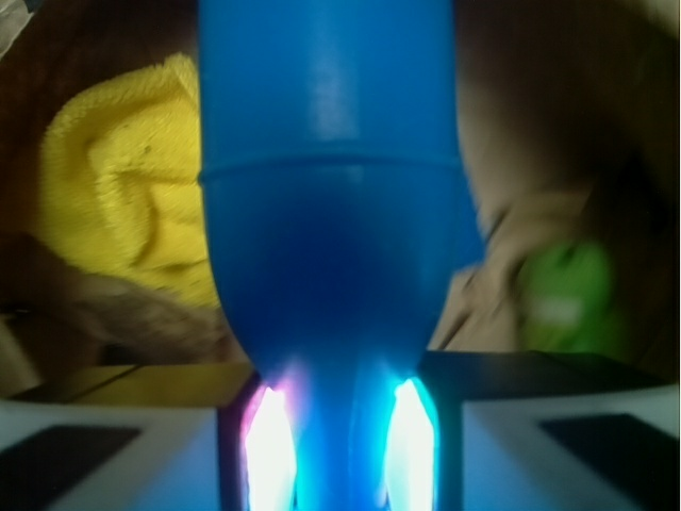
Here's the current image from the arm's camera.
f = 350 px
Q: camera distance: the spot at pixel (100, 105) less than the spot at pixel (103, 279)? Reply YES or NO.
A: YES
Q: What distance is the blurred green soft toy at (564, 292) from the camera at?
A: 13.8 centimetres
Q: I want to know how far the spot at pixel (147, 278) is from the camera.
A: 14.3 centimetres
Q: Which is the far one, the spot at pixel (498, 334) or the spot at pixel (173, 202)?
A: the spot at pixel (498, 334)
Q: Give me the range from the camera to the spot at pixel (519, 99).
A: 15.3 centimetres
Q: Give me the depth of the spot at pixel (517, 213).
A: 15.8 centimetres
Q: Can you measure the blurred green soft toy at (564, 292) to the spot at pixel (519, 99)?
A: 8.7 centimetres
